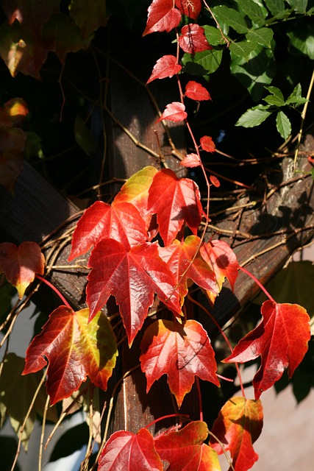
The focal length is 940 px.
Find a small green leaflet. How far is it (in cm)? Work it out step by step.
Location: (283, 125)
Edges: (279, 111), (287, 138)
Apparent size = sqrt((287 - 279)**2 + (138 - 111)**2) = 28 px
Real size ~ 2.9 cm
Distance from the camera = focal length * real size / apparent size = 940 * 2.9 / 28 = 97.4 cm
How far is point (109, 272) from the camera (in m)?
0.905
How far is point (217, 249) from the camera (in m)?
0.985
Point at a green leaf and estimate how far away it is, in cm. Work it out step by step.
Location: (254, 71)
Edges: (252, 98), (259, 45)
Apparent size = sqrt((259 - 252)**2 + (98 - 45)**2) = 53 px
Real size ~ 5.6 cm
Distance from the camera = focal length * real size / apparent size = 940 * 5.6 / 53 = 99.3 cm
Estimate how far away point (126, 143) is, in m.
1.046
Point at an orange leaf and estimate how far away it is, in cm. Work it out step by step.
Location: (73, 352)
Edges: (23, 374), (109, 324)
Apparent size = sqrt((109 - 23)**2 + (374 - 324)**2) = 99 px
Real size ~ 10.1 cm
Distance from the camera = focal length * real size / apparent size = 940 * 10.1 / 99 = 95.9 cm
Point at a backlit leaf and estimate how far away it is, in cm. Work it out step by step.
Location: (129, 282)
Edges: (90, 257), (180, 313)
Apparent size = sqrt((180 - 90)**2 + (313 - 257)**2) = 106 px
Real size ~ 10.3 cm
Distance from the camera = focal length * real size / apparent size = 940 * 10.3 / 106 = 91.3 cm
